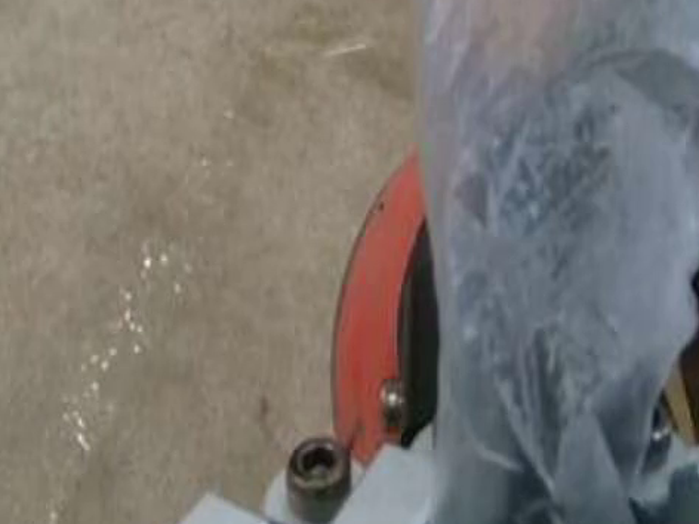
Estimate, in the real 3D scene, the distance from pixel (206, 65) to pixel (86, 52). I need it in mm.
The distance is about 97 mm.
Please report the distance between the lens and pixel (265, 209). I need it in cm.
60.1 cm or so.
